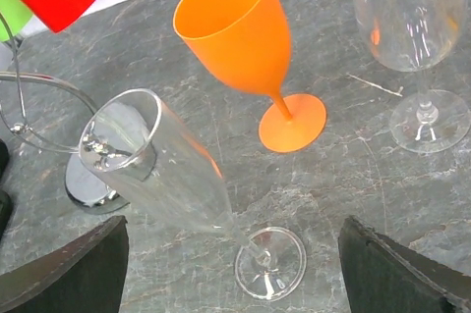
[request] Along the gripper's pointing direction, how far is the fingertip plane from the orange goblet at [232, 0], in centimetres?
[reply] 26.4 centimetres more.
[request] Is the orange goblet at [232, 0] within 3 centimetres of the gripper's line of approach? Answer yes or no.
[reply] no
